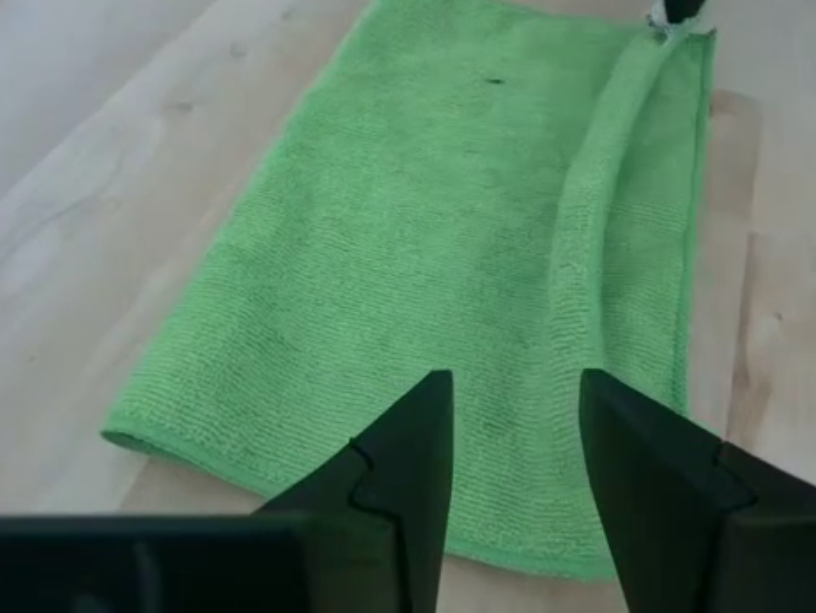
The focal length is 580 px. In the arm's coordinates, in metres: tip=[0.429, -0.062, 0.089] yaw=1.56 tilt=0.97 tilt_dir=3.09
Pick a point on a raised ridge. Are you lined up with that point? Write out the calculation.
Raised ridge: at (593, 206)
Spot straight below the gripper: (485, 524)
Gap right in the image ≈ 0.049 m
Gap up in the image ≈ 0.128 m
Image right, in the arm's axes = (cos(yaw), sin(yaw)) = (cos(1.56), sin(1.56)) = (0.011, 1.000)
Image up, in the arm's axes = (-sin(yaw), cos(yaw)) = (-1.000, 0.011)
Move = gap right × image right + gap up × image up = 0.049 × (0.011, 1.000) + 0.128 × (-1.000, 0.011) = (-0.127, 0.050) m
Target = tip + move = (0.429, -0.062) + (-0.127, 0.050) = (0.302, -0.012) m
Length of the move = √((-0.127)² + 0.050²) = 0.136 m
Lined up (within 0.02 m)? 0.136 ≥ 0.02, so no
